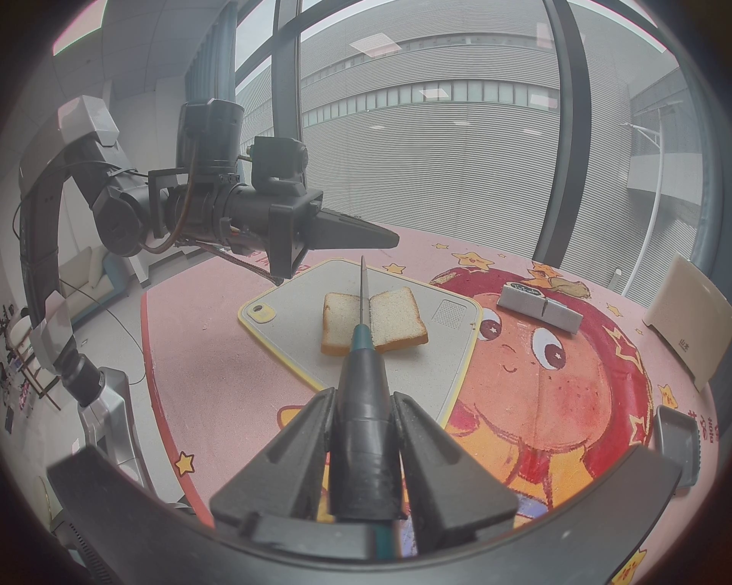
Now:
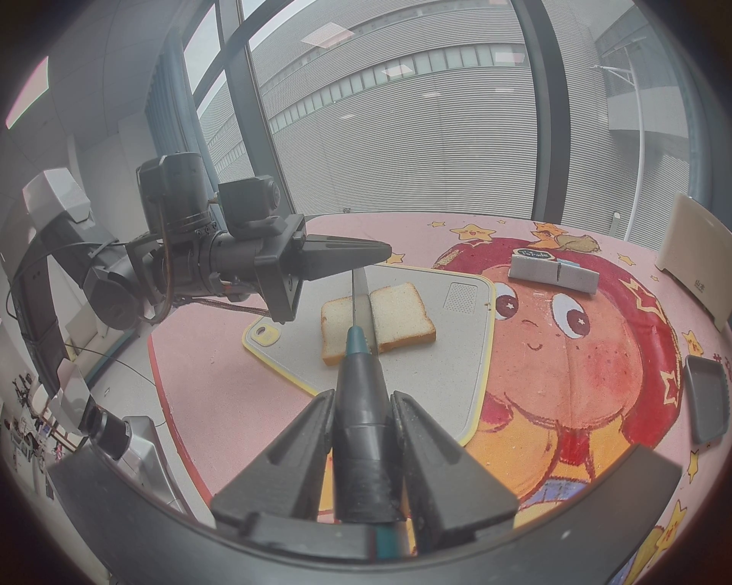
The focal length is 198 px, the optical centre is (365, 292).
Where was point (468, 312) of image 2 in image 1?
[453, 328]
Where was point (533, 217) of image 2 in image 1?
[534, 258]
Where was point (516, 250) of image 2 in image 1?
[509, 283]
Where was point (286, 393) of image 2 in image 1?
[273, 369]
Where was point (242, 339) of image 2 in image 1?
[238, 312]
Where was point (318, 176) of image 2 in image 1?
[337, 178]
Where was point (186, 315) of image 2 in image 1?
[185, 282]
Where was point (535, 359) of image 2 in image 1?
[508, 380]
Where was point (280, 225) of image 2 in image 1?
moved
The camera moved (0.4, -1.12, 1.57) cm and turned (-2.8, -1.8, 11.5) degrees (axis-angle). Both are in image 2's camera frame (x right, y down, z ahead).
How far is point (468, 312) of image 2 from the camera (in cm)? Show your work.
Same point in image 1: (453, 328)
Lens distortion: too large to triangulate
Depth ≈ 18.2 cm
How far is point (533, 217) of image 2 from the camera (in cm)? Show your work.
Same point in image 1: (534, 258)
Lens distortion: too large to triangulate
Depth ≈ 59.8 cm
